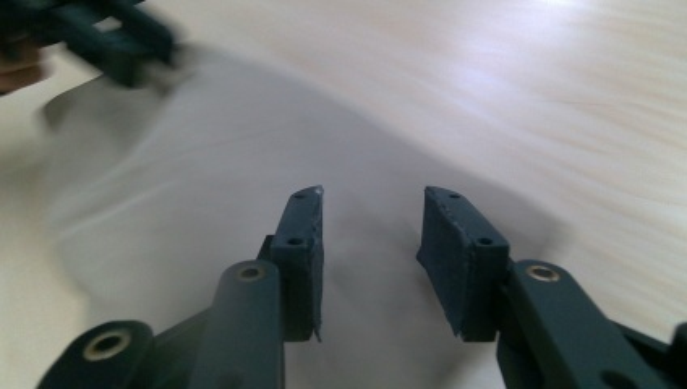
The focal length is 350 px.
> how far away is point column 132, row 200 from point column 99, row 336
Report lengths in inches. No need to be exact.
approx 8 inches
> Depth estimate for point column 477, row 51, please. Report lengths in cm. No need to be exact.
27 centimeters.
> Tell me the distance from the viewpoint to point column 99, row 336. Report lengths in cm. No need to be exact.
I'd estimate 6 centimeters.
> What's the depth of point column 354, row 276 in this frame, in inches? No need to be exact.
It's about 7 inches away.
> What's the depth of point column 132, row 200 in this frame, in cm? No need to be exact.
It's 24 centimeters away.
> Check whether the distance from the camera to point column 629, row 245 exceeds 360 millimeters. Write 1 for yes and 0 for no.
0
